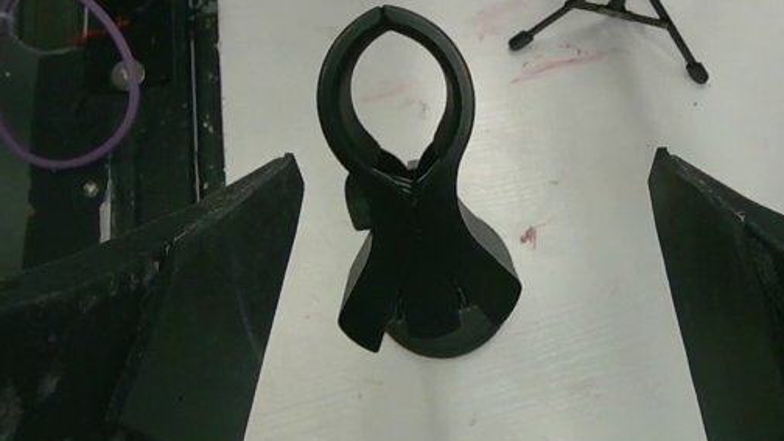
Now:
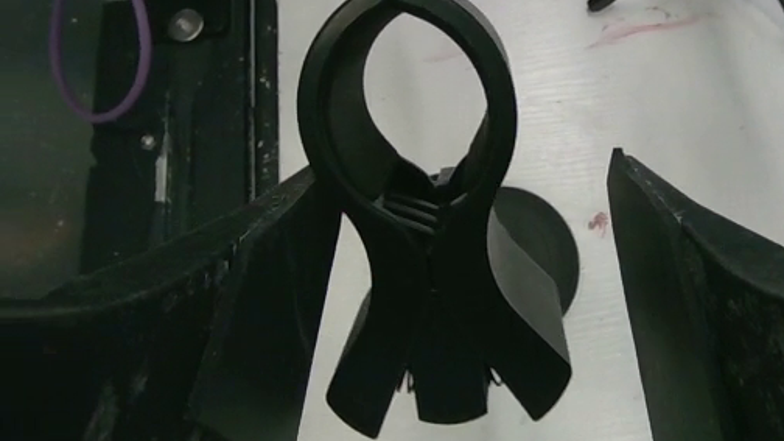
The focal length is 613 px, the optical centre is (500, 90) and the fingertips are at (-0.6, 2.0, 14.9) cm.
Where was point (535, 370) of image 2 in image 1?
[494, 286]
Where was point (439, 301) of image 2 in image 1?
[423, 236]
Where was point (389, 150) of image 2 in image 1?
[374, 143]
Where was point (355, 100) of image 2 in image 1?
[349, 103]
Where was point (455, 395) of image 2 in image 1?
[434, 318]
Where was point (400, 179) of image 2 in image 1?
[384, 163]
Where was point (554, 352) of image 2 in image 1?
[512, 277]
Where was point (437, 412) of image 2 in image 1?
[422, 330]
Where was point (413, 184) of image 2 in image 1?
[393, 166]
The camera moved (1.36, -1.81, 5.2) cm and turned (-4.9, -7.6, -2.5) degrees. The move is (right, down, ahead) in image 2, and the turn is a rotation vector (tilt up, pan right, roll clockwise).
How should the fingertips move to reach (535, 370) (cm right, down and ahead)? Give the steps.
Match in image 1: (494, 286)
Lens distortion: small
With the camera's turn undone = (494, 286) rotated by (4.9, 7.6, 2.5) degrees = (568, 232)
Disparity in y = 232 - 370 = -138 px
Pixels from centre = 232 - 90 = 142 px
Depth = (focal length * move down - pixels from centre * move ahead) / disparity = (613 * (-1.81) - 142 * 5.2) / (-138) = (-1109.53 - 738.4) / (-138) = -1847.93 / (-138) = 13.4 cm
Right of the camera = (x - centre x) * depth / focal length = (535 - 500) * 13.4 / 613 = 0.8 cm
Down from the camera = (y - centre y) * depth / focal length = (370 - 90) * 13.4 / 613 = 6.1 cm
Offset = (right, down, depth) - fingertips = (0.8, 6.1, 13.4) - (-0.6, 2.0, 14.9) = (1.4, 4.1, -1.5) cm
Would the fingertips close on that exact spot? maybe
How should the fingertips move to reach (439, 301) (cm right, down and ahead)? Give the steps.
Match in image 1: (423, 236)
Lens distortion: small
With the camera's turn undone = (423, 236) rotated by (4.9, 7.6, 2.5) degrees = (500, 179)
Disparity in y = 179 - 301 = -122 px
Pixels from centre = 179 - 90 = 89 px
Depth = (focal length * move down - pixels from centre * move ahead) / disparity = (613 * (-1.81) - 89 * 5.2) / (-122) = (-1109.53 - 462.8) / (-122) = -1572.33 / (-122) = 12.9 cm
Right of the camera = (x - centre x) * depth / focal length = (439 - 500) * 12.9 / 613 = -1.3 cm
Down from the camera = (y - centre y) * depth / focal length = (301 - 90) * 12.9 / 613 = 4.4 cm
Offset = (right, down, depth) - fingertips = (-1.3, 4.4, 12.9) - (-0.6, 2.0, 14.9) = (-0.7, 2.4, -2.0) cm
Would the fingertips close on that exact spot? maybe
